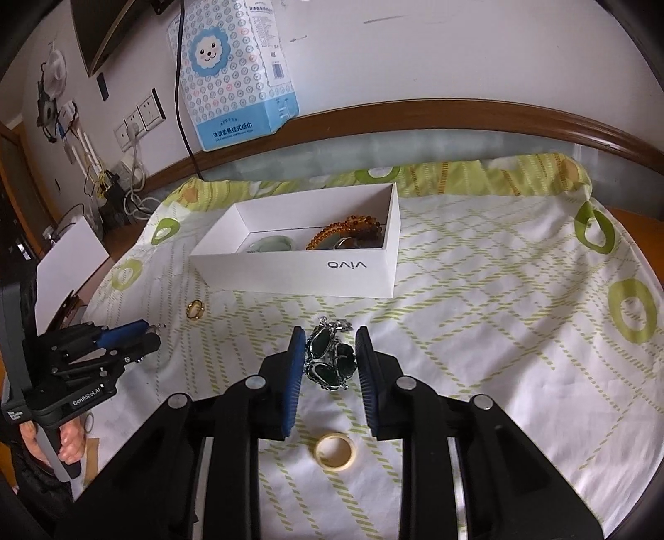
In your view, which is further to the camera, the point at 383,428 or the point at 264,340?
the point at 264,340

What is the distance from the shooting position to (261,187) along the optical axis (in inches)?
15.69

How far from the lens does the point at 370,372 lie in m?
0.084

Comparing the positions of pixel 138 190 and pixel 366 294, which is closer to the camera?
pixel 366 294

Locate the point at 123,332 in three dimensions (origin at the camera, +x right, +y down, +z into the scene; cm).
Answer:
(-19.5, 5.6, 17.7)

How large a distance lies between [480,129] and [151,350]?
0.431 metres

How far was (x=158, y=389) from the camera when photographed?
0.165 metres

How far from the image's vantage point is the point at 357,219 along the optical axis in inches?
8.48

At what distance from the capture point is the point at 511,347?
12.4 centimetres

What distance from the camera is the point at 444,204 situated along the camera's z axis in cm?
25.1

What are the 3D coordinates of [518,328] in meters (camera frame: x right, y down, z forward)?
(0.122, 0.036, 0.130)

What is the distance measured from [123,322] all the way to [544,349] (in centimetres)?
42.1

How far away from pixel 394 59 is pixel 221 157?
0.327 metres

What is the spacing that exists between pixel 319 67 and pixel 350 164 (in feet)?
0.529

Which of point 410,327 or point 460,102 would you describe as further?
point 460,102

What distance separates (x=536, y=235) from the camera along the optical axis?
182mm

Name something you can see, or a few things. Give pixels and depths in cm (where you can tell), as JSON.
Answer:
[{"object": "white box", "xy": [299, 274], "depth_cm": 18.9}, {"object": "dark-stone bracelet", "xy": [331, 359]}]

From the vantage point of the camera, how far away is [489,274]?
170mm
